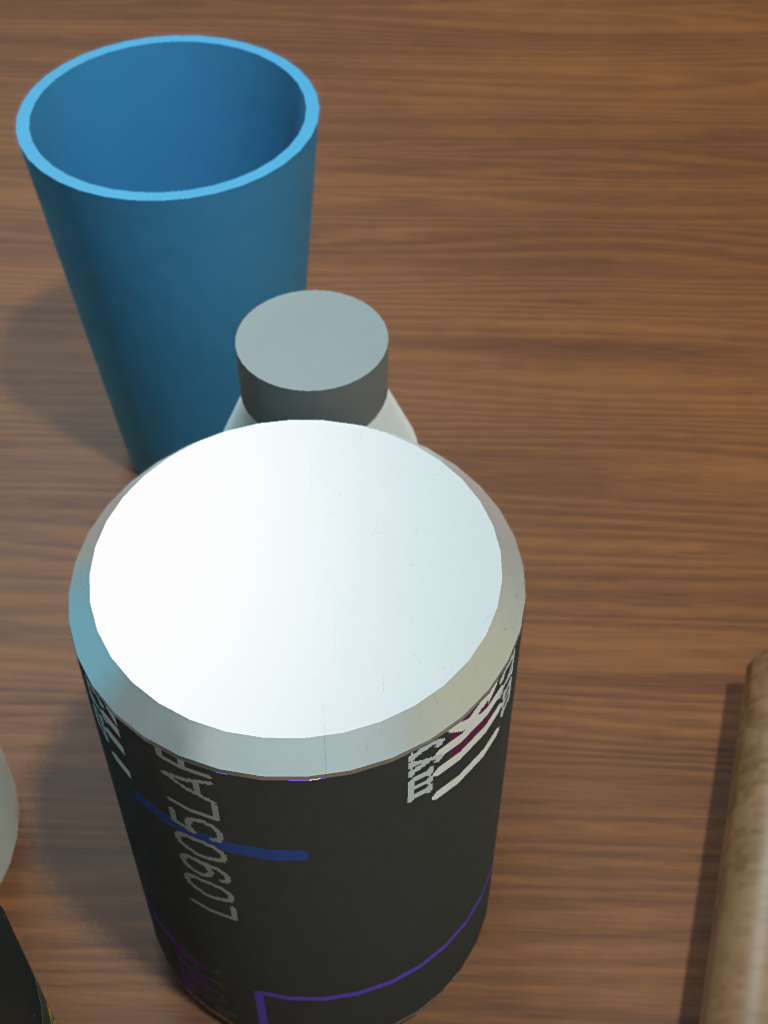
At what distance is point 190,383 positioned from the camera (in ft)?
1.12

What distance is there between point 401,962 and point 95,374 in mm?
221

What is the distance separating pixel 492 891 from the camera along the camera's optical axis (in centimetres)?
30.0

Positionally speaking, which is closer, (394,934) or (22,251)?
(394,934)

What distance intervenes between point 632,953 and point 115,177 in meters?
0.23

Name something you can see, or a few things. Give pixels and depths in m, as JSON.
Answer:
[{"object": "can", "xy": [305, 712], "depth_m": 0.200}]

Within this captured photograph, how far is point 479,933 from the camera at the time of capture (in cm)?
28.7

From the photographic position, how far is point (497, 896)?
299 millimetres

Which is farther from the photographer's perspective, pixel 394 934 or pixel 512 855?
pixel 512 855

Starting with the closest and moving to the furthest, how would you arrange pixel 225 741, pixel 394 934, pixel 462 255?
pixel 225 741 < pixel 394 934 < pixel 462 255

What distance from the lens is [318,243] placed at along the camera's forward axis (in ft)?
1.49

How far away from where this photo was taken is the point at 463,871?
247mm

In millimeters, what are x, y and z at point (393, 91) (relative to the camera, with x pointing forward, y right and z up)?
(519, 4, 160)

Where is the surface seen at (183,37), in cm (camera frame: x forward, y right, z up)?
(33.9, -5.0, 11.8)

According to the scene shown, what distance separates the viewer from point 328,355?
26.4cm

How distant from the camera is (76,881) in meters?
0.30

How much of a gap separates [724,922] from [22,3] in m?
0.47

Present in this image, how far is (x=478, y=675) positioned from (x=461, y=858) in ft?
0.17
